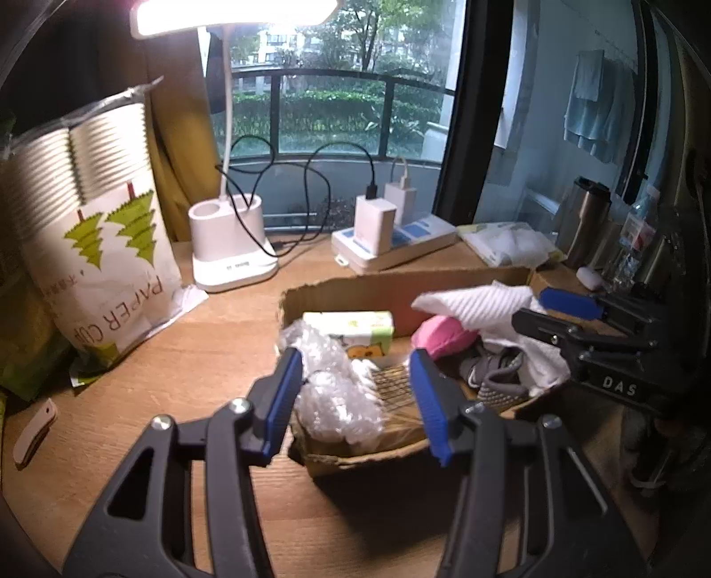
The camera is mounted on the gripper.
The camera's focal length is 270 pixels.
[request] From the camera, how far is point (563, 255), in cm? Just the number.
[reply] 39
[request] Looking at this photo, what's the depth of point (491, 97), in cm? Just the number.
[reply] 36
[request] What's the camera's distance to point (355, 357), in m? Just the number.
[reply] 0.19
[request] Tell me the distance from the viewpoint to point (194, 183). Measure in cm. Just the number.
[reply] 28
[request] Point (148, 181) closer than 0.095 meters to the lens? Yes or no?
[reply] no
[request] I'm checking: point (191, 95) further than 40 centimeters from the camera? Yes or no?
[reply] no
